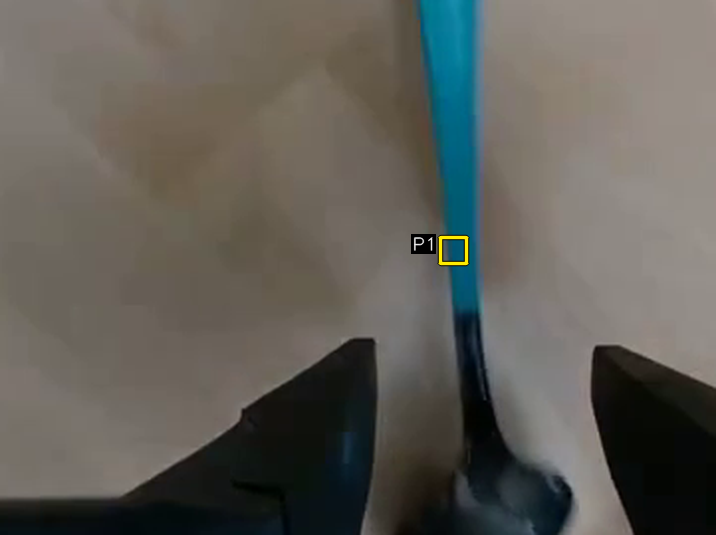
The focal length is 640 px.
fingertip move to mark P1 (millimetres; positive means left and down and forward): 6, -17, 9
